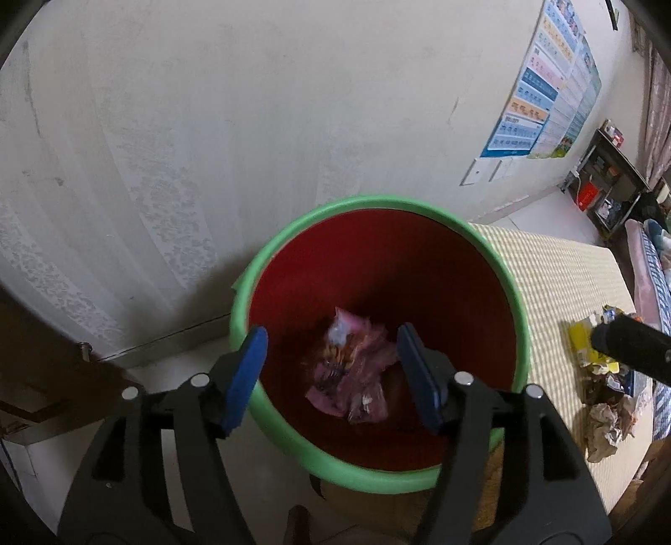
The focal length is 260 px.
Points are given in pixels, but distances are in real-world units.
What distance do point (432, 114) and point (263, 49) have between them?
0.303 metres

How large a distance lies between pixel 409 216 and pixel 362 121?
0.574 feet

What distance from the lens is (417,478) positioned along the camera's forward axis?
0.102m

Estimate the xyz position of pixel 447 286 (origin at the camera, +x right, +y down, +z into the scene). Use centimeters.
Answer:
(12.7, 2.5, 26.8)

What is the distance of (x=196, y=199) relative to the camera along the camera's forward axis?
297mm

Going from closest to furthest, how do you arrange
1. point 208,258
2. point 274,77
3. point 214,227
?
point 274,77
point 214,227
point 208,258

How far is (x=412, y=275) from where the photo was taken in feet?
0.959

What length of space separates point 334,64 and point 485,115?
1.270 feet

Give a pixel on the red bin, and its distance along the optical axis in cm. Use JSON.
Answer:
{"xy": [378, 268], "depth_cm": 30.0}

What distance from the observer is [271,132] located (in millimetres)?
278

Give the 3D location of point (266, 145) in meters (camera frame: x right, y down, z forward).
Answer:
(-0.084, -0.148, 0.288)

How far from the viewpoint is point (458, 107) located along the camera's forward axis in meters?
0.372

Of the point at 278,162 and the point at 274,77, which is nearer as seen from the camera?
the point at 274,77

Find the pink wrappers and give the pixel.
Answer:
[350, 377]

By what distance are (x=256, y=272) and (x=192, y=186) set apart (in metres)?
0.182

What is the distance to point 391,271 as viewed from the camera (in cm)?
29.9

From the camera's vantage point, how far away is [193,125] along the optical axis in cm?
21.8

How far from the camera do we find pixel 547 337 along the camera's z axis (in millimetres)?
209

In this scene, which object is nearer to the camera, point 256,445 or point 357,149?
point 357,149
